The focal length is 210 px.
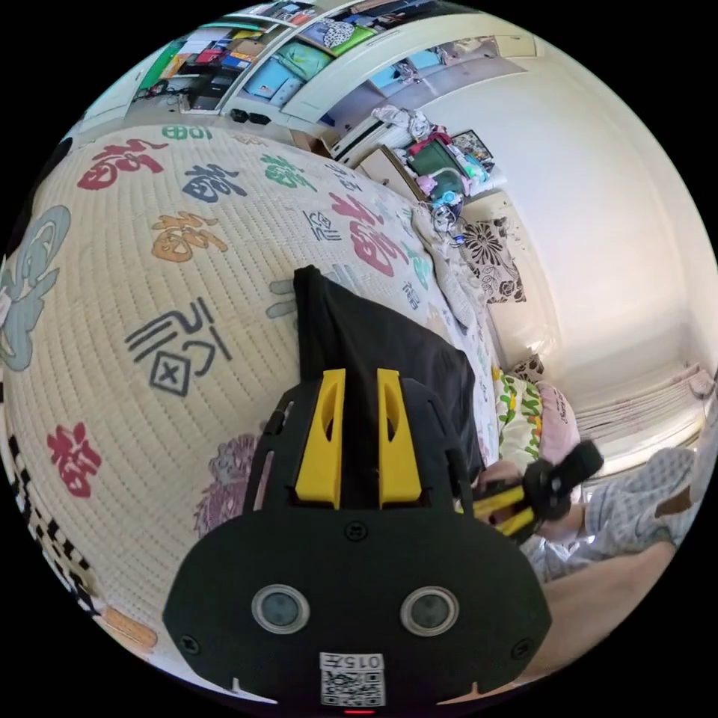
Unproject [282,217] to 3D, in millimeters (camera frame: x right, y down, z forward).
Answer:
(-89, -166, 190)

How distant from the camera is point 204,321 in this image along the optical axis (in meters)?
0.12

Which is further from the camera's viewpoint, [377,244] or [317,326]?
[377,244]

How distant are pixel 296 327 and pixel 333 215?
0.730 feet

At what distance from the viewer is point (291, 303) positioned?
17.7cm

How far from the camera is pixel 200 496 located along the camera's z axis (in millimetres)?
88

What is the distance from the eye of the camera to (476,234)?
3.317ft

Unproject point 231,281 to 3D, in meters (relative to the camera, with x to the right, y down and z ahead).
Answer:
(-0.100, -0.065, 0.135)

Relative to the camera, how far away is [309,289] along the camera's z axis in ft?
0.59

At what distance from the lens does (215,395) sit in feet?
0.37

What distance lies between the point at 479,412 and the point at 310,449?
64.7 cm

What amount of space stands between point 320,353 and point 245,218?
0.512 ft

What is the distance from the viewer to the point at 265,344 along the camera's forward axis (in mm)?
148

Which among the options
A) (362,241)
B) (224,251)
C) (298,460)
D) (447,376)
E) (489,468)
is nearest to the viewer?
(298,460)

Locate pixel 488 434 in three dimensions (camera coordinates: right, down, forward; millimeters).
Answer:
(438, 238, 625)

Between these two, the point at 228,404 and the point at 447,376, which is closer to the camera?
the point at 228,404

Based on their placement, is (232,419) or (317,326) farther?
(317,326)

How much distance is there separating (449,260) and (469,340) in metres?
0.30

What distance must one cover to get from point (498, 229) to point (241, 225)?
1.48 metres

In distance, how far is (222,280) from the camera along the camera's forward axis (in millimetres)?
130

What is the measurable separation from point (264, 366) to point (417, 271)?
1.494 feet

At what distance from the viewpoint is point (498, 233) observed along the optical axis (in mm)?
994

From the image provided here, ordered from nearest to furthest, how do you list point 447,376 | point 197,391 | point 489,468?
point 197,391, point 447,376, point 489,468
